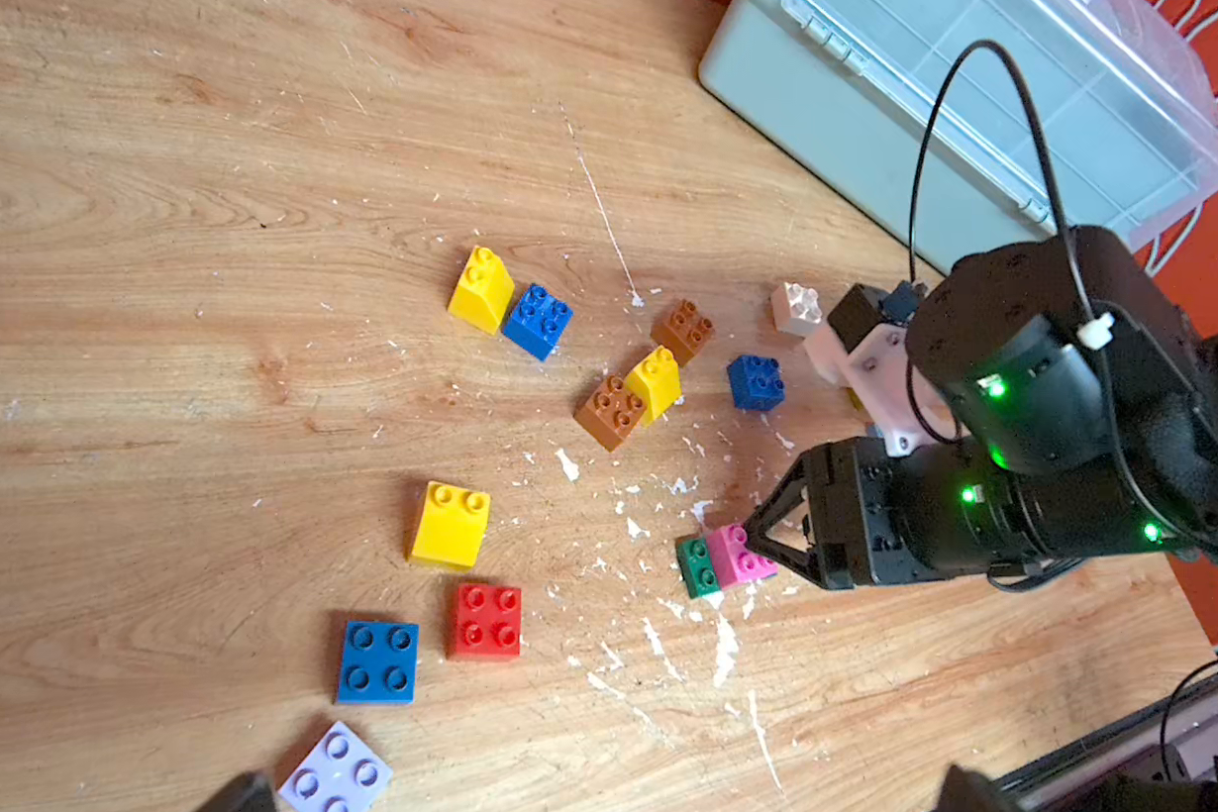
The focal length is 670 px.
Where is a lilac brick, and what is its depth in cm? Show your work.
Position in the image: (344, 776)
Edges: (306, 757), (367, 809)
Apparent span = √((367 − 306)² + (809 − 757)²) = 80 px
True span ≈ 3.2 cm
Distance from the camera = focal length × true span / apparent span = 670 × 3.2 / 80 = 26.8 cm
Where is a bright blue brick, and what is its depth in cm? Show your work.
Position in the image: (383, 645)
Edges: (341, 661), (416, 667)
Apparent span = √((416 − 341)² + (667 − 661)²) = 75 px
True span ≈ 3.2 cm
Distance from the camera = focal length × true span / apparent span = 670 × 3.2 / 75 = 28.6 cm
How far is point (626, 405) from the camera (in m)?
0.41
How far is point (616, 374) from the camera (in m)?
0.41
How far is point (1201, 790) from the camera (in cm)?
42.3
